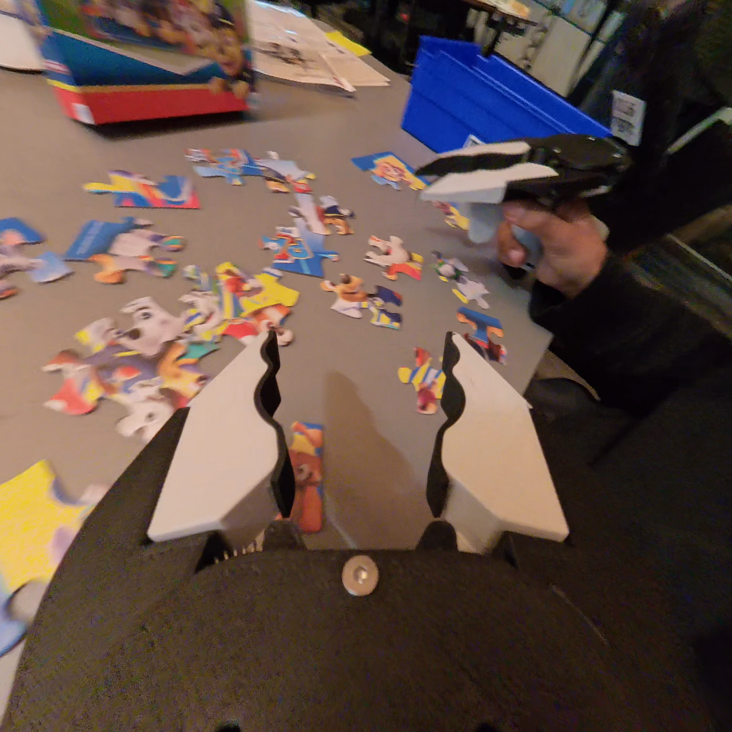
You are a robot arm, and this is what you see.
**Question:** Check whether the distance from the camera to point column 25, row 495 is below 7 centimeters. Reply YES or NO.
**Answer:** NO

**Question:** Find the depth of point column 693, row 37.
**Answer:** 18.6 centimeters.

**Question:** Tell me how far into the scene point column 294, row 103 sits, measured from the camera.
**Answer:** About 41.7 centimeters from the camera.

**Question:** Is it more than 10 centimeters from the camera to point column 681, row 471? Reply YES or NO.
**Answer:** YES

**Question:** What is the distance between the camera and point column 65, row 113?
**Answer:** 26.1 centimeters, roughly.

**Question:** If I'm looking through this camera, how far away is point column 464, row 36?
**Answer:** Roughly 367.4 centimeters.

